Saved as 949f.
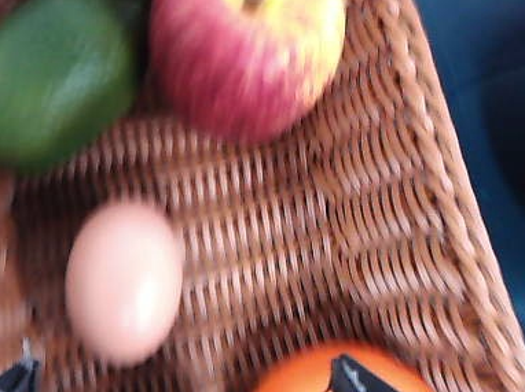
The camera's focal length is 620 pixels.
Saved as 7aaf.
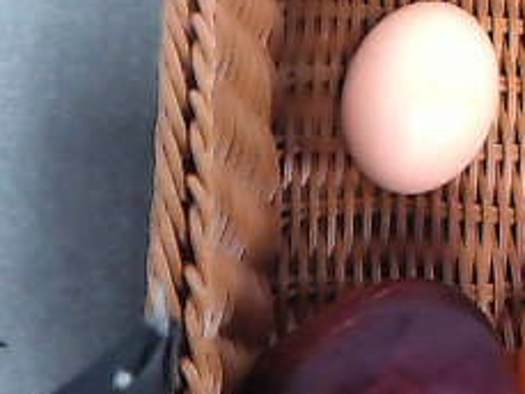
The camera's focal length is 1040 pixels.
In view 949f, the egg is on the left.
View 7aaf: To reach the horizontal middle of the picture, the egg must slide left.
